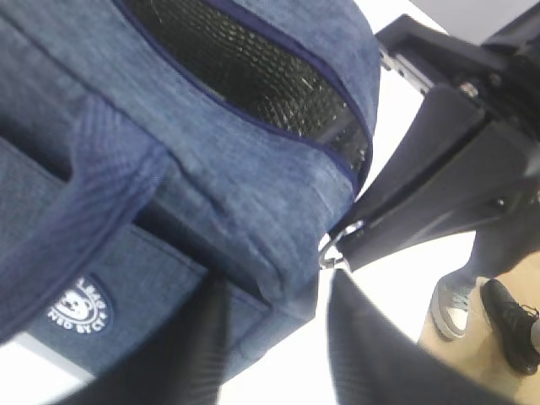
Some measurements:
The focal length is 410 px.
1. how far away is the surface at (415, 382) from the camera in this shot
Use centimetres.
Its depth is about 6.7 cm.
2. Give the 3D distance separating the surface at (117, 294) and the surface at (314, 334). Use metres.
Approximately 0.155 m.
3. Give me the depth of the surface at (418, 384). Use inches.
Close to 2.6 in.
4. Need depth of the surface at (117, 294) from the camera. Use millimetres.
The surface at (117, 294) sits about 137 mm away.
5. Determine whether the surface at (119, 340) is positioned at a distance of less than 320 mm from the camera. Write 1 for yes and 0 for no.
1
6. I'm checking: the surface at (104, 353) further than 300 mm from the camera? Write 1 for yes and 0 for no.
0
